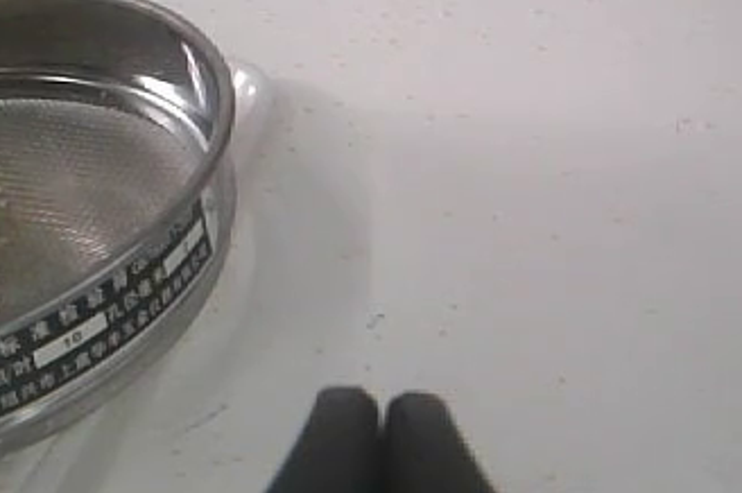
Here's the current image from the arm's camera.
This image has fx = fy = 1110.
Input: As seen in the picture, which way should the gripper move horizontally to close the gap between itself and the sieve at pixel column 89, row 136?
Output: Left
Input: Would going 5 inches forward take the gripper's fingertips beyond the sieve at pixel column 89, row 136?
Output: No
